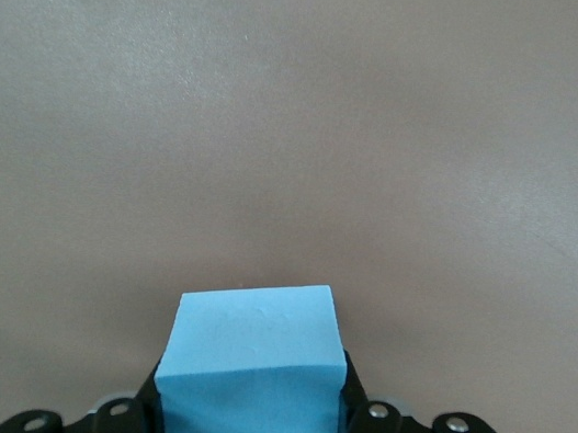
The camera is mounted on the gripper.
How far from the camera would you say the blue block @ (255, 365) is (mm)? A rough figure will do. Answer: approximately 126 mm
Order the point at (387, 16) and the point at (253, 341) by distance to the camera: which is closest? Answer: the point at (253, 341)
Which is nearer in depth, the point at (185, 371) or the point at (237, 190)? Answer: the point at (185, 371)
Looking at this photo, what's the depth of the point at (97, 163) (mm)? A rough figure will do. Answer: approximately 193 mm
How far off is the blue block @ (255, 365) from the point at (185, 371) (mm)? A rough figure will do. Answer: approximately 20 mm
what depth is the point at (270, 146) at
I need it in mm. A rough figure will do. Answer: approximately 204 mm
